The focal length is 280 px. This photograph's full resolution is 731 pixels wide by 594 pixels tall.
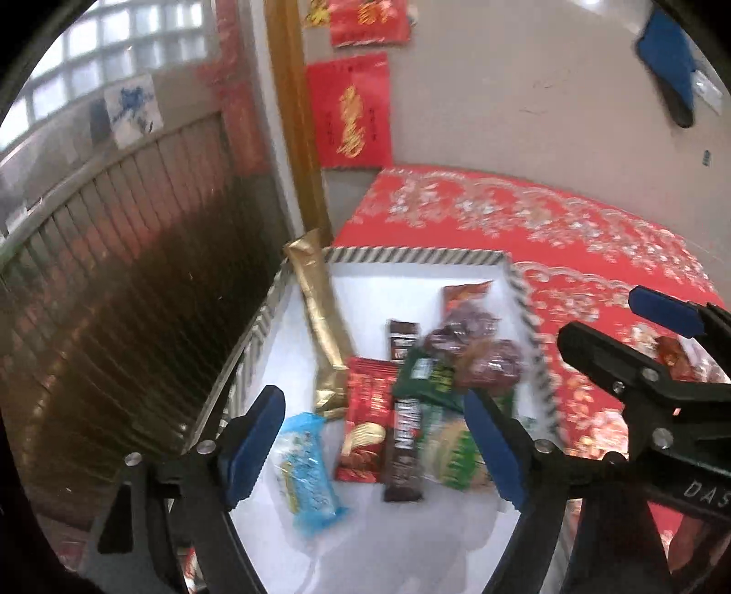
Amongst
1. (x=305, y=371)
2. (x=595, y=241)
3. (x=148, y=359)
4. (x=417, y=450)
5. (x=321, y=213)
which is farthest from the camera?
(x=321, y=213)

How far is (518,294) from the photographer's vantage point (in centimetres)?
23.0

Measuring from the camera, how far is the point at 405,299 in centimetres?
26.9

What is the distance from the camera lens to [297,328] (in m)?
0.252

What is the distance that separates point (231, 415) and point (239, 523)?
3.24 inches

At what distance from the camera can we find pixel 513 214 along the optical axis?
383 millimetres

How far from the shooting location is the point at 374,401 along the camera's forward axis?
18.2cm

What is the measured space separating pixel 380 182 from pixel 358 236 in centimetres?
18.8

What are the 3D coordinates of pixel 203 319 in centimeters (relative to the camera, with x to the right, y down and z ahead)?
(-27.8, 0.8, 40.0)

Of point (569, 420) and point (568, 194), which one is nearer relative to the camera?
point (569, 420)

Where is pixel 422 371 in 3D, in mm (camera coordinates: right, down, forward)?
(36, 41, 197)

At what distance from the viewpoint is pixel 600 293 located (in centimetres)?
26.5

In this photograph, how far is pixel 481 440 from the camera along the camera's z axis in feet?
0.296

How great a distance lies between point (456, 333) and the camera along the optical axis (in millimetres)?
193

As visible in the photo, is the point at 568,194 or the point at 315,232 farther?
the point at 568,194

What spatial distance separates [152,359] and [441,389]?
14.76 inches

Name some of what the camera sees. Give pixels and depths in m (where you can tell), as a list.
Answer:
- brown slatted partition (136, 251): 0.255 m
- wooden post (292, 114): 0.444 m
- gold packet (322, 320): 0.208 m
- blue packet (306, 475): 0.147 m
- beige wall (525, 92)
- red packet (365, 420): 0.175 m

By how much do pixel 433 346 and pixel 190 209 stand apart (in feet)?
1.260
